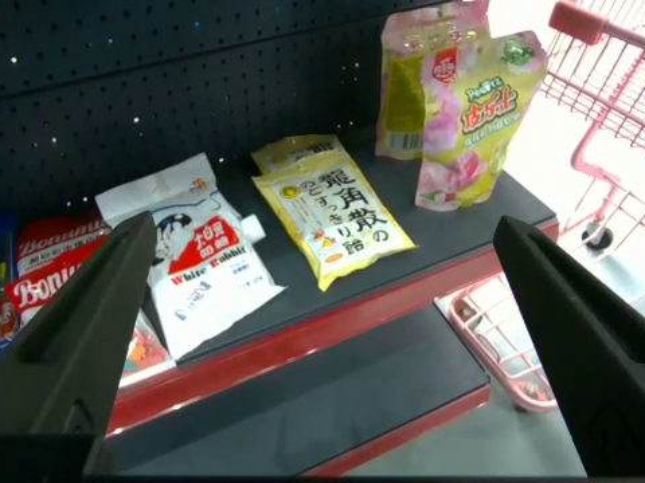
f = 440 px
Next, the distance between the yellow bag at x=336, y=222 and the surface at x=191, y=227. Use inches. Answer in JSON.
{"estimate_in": 6.7}

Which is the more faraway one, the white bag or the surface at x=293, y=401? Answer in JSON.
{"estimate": "surface at x=293, y=401"}

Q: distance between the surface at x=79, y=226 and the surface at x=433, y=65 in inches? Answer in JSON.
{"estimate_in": 18.0}

